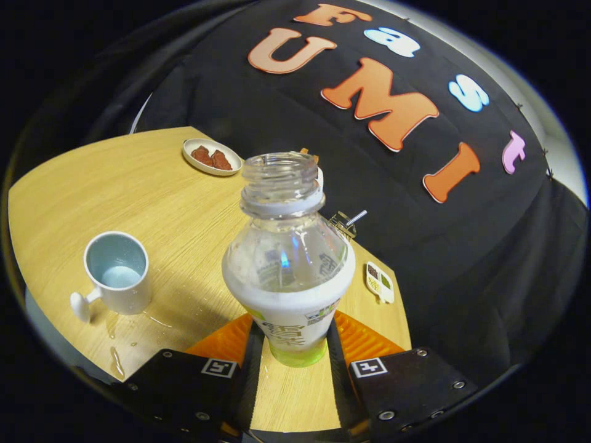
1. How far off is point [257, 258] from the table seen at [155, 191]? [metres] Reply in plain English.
0.408 metres
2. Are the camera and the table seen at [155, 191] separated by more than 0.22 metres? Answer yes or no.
Yes
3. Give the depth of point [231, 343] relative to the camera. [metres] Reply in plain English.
Maybe 0.090 metres.
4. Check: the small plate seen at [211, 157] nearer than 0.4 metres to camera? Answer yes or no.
No
